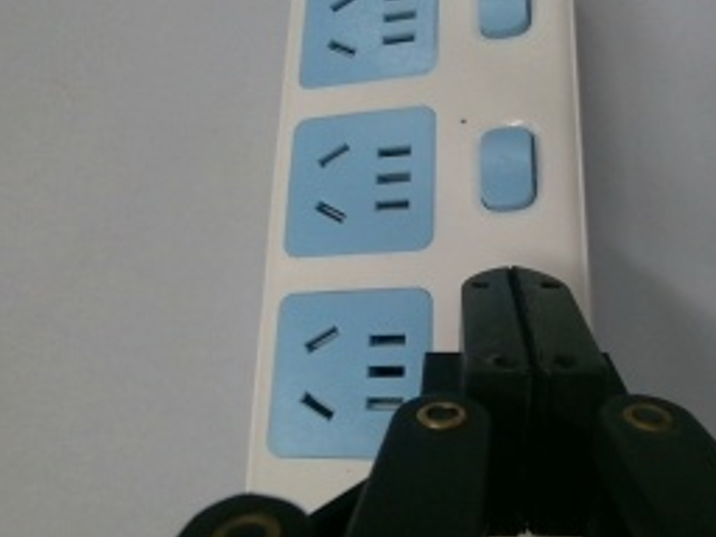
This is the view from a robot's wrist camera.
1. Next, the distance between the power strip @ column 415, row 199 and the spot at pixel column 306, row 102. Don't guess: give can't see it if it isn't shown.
4 cm
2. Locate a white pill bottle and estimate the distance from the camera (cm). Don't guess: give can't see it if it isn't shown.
can't see it
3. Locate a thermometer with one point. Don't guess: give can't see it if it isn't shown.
can't see it
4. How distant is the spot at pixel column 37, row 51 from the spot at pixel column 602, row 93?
19 cm
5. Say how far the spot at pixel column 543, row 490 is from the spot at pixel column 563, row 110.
8 cm
